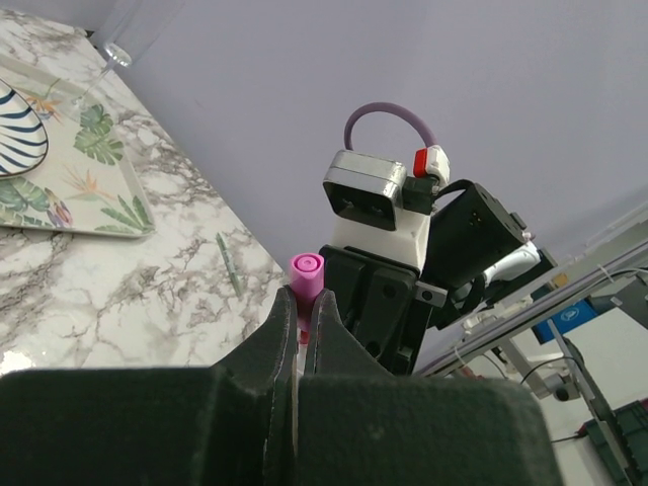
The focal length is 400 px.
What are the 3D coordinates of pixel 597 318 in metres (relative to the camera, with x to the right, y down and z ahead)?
(2.285, 0.594, 3.306)

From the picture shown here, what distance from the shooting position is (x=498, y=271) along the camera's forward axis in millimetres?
453

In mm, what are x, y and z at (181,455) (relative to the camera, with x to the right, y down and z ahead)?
(-12, 18, 33)

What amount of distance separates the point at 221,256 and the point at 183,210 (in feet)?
0.350

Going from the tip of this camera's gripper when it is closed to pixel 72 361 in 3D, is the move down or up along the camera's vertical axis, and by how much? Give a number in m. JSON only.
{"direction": "down", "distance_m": 0.097}

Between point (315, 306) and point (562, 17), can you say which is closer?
point (315, 306)

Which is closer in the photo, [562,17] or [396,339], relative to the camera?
[396,339]

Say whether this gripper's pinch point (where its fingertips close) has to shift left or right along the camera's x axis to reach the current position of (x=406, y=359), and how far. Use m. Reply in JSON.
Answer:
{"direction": "right", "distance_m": 0.054}

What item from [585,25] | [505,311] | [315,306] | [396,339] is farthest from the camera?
[505,311]

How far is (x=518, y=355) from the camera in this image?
854 mm

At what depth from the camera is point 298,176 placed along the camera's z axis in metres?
0.855

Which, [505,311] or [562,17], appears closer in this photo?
[562,17]

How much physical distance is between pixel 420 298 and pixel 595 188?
29.98 inches

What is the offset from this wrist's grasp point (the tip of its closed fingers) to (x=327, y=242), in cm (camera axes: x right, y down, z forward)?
(0.8, -3.1, 73.6)

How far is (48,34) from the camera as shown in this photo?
698 mm

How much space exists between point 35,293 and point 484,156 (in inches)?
30.43

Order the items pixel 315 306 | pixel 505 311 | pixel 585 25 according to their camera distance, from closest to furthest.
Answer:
pixel 315 306 < pixel 585 25 < pixel 505 311

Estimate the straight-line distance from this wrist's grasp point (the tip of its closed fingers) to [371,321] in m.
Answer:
0.078

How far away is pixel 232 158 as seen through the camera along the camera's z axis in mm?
867

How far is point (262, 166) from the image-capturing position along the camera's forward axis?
861mm

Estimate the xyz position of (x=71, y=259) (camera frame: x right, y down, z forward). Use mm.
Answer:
(-304, 14, 468)

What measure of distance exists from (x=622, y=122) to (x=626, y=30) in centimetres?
15.7

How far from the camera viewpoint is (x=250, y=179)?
2.863 ft

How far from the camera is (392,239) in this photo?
0.234 m

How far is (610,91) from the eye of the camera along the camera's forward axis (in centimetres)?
73.5

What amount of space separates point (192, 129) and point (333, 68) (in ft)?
1.085

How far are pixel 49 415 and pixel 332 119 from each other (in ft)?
2.720
